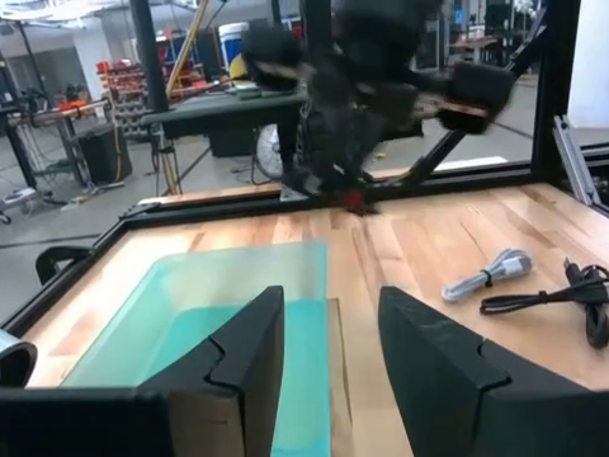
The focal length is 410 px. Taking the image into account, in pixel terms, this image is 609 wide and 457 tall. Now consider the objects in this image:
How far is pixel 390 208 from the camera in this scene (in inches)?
26.15

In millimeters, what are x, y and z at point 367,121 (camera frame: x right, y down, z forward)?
(43, -74, 285)

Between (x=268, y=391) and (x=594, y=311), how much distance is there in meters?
0.381

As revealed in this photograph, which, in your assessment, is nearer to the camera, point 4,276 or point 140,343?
point 140,343

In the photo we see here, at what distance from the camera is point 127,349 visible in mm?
375

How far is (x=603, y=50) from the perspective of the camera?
10.160 feet

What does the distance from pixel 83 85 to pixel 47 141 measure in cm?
71.7

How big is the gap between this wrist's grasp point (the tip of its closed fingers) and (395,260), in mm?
416

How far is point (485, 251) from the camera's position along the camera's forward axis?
504mm

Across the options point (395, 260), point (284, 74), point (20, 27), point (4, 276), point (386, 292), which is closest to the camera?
point (386, 292)

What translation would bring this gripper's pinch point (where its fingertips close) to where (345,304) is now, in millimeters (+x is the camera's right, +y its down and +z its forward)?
(36, 61, 332)

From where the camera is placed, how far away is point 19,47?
381.7cm

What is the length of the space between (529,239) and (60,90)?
466.1 centimetres

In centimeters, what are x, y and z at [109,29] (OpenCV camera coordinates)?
(-195.9, -199.6, 406.8)

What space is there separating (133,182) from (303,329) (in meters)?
3.950

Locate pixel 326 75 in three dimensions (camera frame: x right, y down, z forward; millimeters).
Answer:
(15, -105, 284)

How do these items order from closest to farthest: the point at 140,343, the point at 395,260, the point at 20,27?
1. the point at 140,343
2. the point at 395,260
3. the point at 20,27

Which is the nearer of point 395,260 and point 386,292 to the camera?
point 386,292

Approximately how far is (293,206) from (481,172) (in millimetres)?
331

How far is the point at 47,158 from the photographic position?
3.777 metres

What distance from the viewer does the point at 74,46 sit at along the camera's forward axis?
4008mm

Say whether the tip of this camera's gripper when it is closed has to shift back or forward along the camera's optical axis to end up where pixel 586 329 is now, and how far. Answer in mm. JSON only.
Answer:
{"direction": "forward", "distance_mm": 247}

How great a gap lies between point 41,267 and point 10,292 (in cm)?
214.3

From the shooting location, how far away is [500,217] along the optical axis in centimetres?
58.4

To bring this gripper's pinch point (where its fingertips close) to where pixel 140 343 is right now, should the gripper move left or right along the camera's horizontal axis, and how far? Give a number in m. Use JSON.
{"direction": "left", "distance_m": 0.168}

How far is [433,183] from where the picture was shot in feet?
2.283

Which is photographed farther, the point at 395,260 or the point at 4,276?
the point at 4,276
